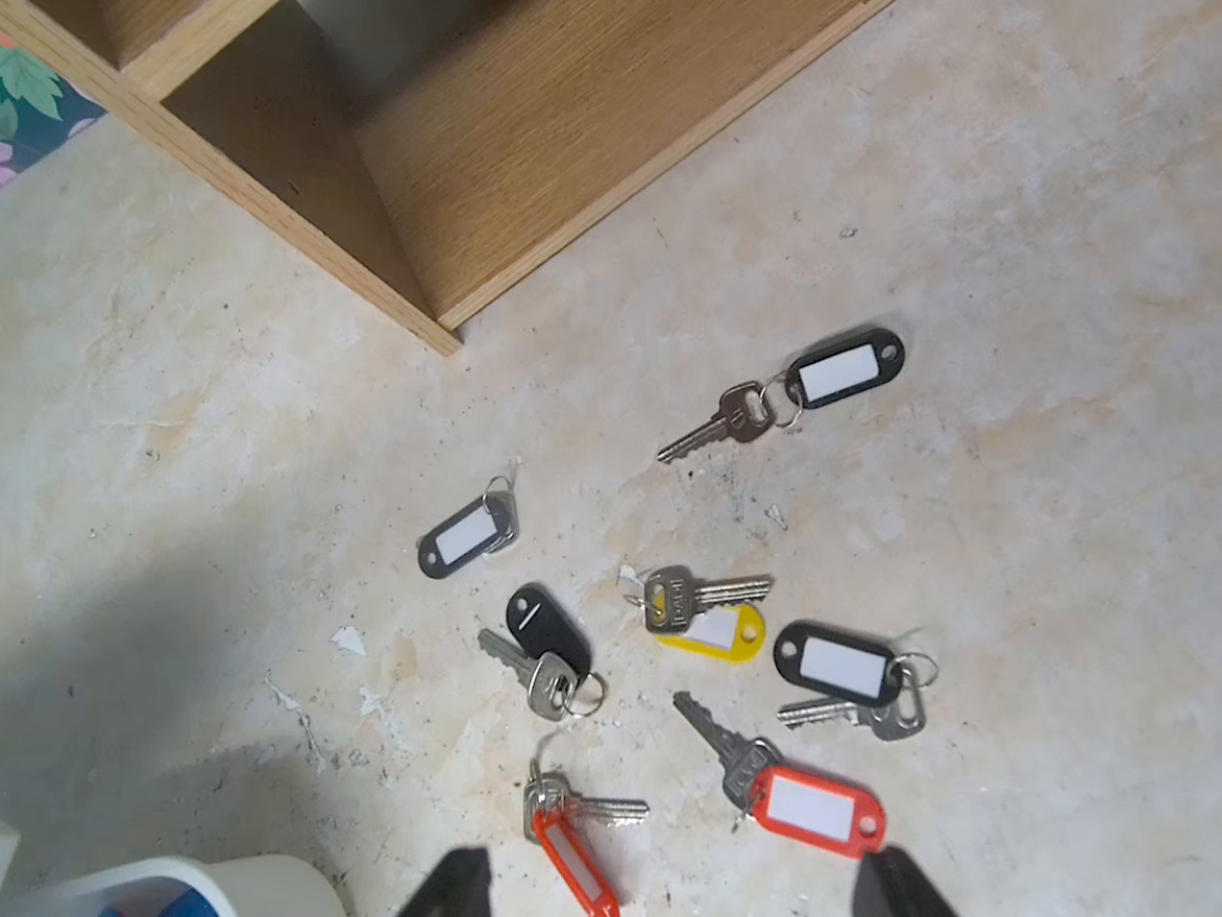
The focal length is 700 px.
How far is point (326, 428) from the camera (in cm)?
36.7
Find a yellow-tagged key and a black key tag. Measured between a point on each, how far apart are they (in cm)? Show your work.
Yellow-tagged key: at (728, 635), depth ≈ 28.1 cm
Black key tag: at (832, 661), depth ≈ 26.6 cm
Offset across the image ≈ 3.8 cm
Depth offset = 28.1 - 26.6 = 1.5 cm
Distance = √(offset across the image² + depth offset²) = √(3.8² + 1.5²) = 4.1 cm
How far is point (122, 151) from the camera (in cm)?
47.5
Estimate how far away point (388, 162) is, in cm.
37.7
